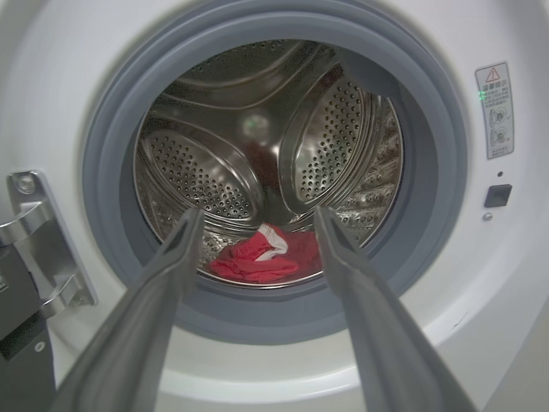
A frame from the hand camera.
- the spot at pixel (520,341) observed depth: 14 inches.
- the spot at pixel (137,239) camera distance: 11 inches.
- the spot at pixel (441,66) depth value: 8 inches.
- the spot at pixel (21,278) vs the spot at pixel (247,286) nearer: The spot at pixel (21,278).
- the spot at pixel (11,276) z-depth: 8 inches.
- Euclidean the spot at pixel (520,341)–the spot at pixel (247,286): 14 inches.
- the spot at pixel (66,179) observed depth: 9 inches.
